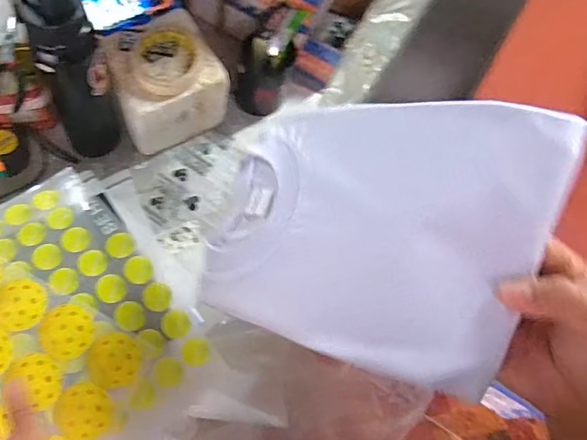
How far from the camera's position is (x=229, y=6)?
0.747 m

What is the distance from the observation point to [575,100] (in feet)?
2.327

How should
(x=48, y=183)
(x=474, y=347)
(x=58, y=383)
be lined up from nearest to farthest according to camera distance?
(x=474, y=347), (x=58, y=383), (x=48, y=183)

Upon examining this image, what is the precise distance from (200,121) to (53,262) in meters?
0.293

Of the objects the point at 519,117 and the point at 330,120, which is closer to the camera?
the point at 519,117

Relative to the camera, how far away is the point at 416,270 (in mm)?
319

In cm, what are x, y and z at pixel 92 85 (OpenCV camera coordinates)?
(-24.0, -15.9, 52.0)

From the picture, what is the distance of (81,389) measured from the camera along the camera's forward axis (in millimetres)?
457

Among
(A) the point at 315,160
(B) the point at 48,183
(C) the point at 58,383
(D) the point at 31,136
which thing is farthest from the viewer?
(D) the point at 31,136

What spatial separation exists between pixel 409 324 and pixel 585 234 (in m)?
0.510

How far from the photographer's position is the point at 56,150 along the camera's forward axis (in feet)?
2.057

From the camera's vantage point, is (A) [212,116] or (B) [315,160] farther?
(A) [212,116]

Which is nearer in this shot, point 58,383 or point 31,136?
point 58,383

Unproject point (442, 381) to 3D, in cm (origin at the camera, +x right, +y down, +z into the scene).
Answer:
(8.8, 10.2, 30.7)

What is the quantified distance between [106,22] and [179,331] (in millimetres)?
427

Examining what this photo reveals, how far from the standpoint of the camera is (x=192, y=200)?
66.3 centimetres

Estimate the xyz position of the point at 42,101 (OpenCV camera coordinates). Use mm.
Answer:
(-345, -162, 585)

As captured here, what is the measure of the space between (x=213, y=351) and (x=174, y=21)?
52.2 cm

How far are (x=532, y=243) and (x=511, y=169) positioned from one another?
0.148 feet

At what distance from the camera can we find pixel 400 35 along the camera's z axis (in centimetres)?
85.3

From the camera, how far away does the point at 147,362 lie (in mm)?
497

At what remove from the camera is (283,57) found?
674 millimetres

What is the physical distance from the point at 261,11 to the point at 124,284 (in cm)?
46.9
